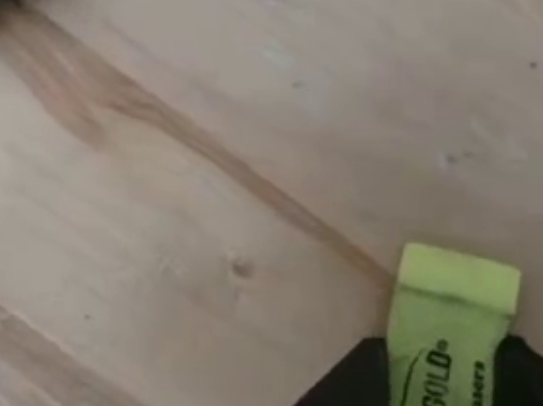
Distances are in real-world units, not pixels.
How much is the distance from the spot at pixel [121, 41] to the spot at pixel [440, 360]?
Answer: 2.8 in
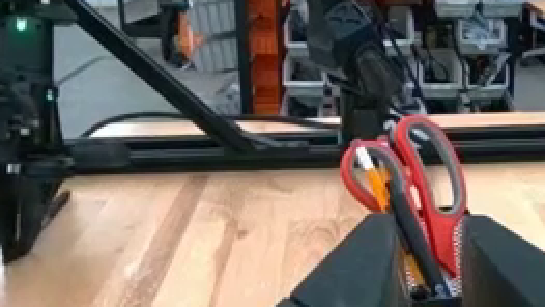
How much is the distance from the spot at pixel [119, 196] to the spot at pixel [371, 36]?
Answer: 12.1 in
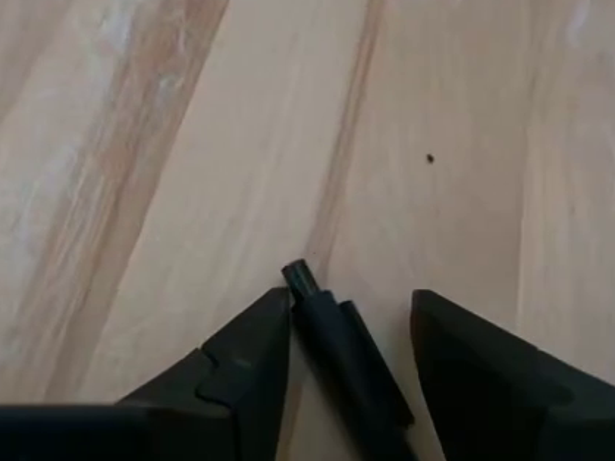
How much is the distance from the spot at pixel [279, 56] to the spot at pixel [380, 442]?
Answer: 4.0 in
